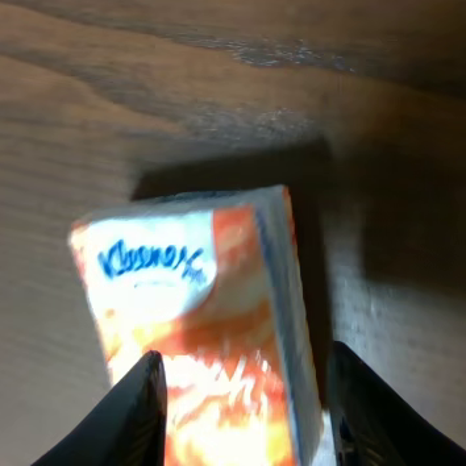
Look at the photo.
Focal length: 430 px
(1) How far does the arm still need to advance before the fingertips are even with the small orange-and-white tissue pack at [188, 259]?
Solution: 0.013 meters.
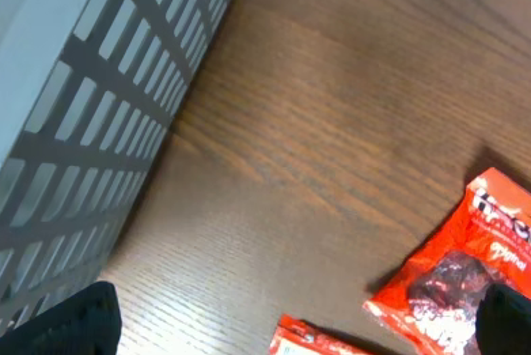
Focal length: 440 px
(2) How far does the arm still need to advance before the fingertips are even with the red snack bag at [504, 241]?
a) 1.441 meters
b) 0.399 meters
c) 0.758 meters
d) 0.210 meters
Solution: d)
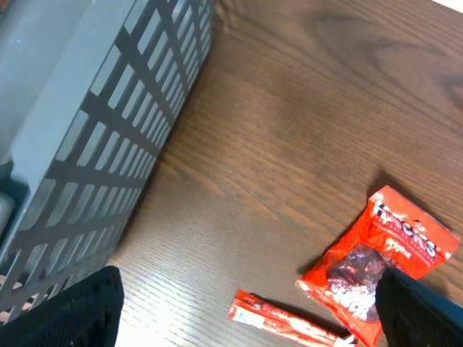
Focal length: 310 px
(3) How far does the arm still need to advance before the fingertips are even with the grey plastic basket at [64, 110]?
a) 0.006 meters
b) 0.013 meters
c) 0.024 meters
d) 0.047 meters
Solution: d)
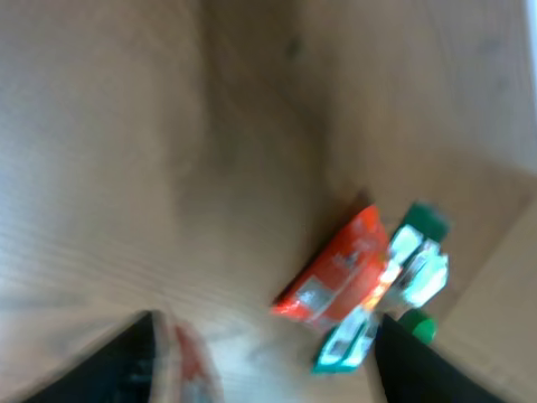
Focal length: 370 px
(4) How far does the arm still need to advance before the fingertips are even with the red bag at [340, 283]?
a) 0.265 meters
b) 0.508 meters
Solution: a)
